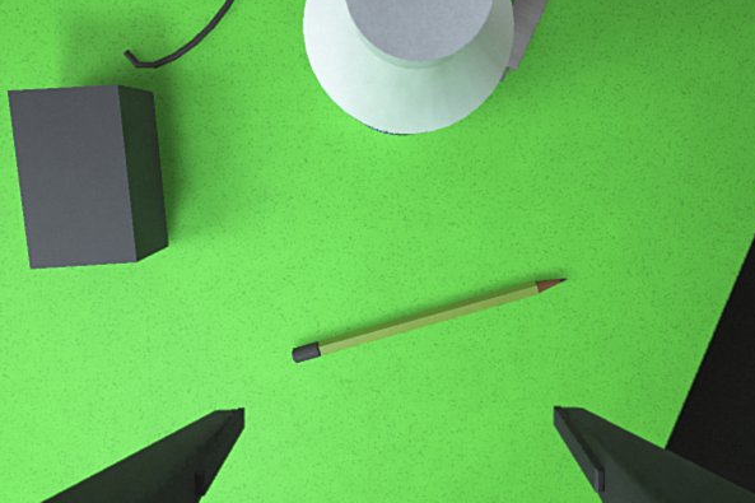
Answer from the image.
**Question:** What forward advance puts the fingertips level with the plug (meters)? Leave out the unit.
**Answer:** 0.119

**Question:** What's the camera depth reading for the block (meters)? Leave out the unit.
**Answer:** 0.223

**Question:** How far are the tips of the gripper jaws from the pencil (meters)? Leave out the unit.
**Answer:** 0.126

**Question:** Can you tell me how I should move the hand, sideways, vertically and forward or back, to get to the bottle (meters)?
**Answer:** right: 0.002, up: 0.088 and back: 0.018

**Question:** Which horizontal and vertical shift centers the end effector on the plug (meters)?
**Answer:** right: 0.056 and up: 0.124

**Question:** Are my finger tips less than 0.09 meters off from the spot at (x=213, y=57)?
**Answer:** no

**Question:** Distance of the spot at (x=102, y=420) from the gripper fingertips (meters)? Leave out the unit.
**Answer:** 0.200

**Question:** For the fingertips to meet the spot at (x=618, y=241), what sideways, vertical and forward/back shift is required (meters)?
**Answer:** right: 0.104, up: 0.025 and forward: 0.132

